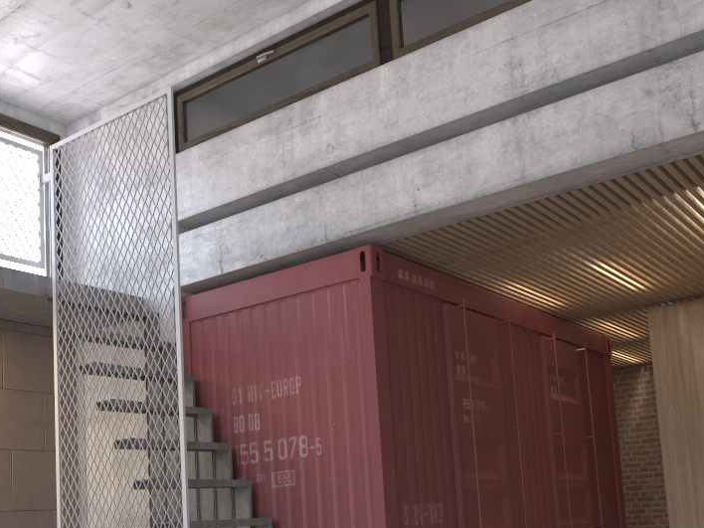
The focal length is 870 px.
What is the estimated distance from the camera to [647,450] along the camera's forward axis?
40.6 feet

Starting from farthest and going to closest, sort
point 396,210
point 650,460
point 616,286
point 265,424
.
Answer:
point 650,460 > point 616,286 > point 265,424 > point 396,210

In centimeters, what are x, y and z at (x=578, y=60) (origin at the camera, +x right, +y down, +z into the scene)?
(134, -118, 550)

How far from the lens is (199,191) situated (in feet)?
23.8

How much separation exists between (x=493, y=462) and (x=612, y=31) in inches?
137

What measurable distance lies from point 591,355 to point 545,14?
488 centimetres

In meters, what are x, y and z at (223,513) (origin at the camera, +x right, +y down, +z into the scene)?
(-0.99, 1.90, 6.46)

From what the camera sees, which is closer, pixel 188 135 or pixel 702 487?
pixel 188 135

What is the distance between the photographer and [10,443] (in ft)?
22.7

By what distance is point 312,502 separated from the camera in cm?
612

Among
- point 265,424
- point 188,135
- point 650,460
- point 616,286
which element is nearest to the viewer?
point 265,424

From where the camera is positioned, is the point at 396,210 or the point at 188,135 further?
the point at 188,135

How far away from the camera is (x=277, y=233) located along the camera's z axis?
6.66m

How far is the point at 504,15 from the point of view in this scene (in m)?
5.88

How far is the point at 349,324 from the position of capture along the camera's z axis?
625cm

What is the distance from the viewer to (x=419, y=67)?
6194 mm

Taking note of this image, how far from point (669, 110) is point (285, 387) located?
3.17 meters

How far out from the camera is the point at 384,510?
5738 mm

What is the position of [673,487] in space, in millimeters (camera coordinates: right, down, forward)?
(3122, 2154, 8299)

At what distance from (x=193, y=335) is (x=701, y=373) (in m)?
4.84

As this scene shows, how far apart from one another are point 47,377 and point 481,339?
12.3ft

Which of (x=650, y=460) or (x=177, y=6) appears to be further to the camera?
(x=650, y=460)

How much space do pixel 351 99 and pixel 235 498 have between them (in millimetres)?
3037
